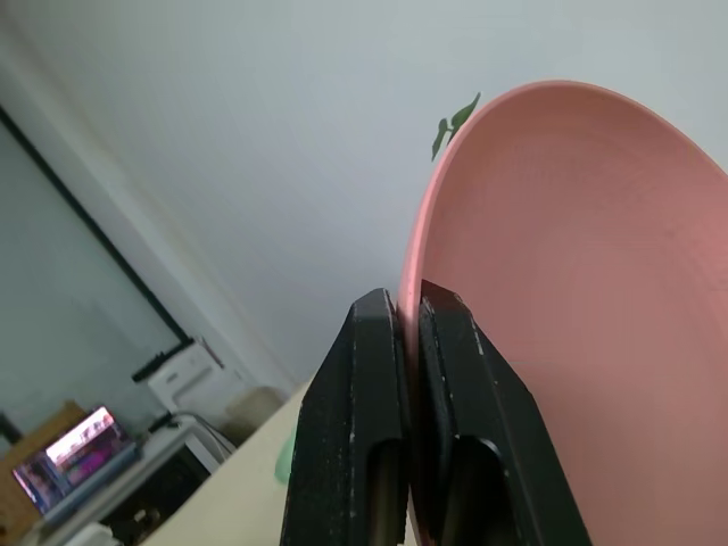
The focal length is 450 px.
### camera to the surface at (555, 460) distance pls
Depth: 6.0 centimeters.

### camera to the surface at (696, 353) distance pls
Depth: 16.3 centimeters.

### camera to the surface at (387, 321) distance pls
Depth: 7.5 centimeters.

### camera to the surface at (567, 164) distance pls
Depth: 15.2 centimeters.

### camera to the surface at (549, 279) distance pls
Depth: 14.3 centimeters.

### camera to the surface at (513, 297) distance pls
Depth: 13.2 centimeters.

